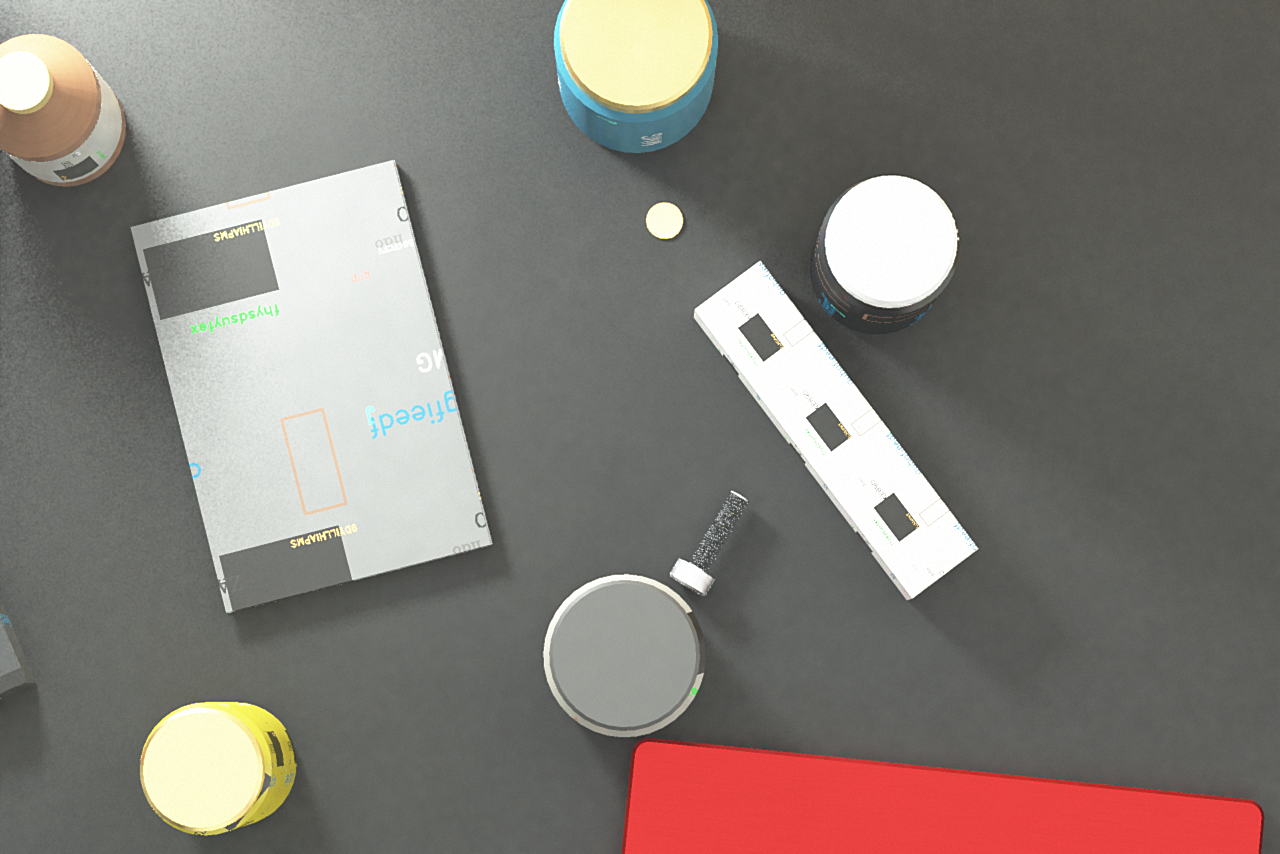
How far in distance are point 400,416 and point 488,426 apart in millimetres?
49

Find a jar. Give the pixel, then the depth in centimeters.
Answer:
(624, 655), 168.9 centimeters

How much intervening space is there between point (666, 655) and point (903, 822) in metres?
0.203

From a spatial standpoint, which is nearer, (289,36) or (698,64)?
(698,64)

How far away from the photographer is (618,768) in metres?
1.825

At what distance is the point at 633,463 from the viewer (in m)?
1.838

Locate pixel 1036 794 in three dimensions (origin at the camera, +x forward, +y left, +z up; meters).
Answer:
(1.812, -0.215, -0.199)

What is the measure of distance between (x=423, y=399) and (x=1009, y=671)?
0.353 metres

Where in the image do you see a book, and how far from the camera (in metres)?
(311, 386), 1.829 metres

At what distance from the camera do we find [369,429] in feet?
5.994

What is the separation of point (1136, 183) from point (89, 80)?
57.3cm

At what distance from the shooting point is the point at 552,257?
1.847 meters

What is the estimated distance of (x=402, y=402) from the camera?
182.8cm

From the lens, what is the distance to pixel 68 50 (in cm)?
175.1

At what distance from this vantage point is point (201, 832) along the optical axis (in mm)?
1691

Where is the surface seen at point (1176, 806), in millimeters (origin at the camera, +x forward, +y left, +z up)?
(1812, -290, -205)

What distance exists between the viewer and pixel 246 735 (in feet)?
5.501
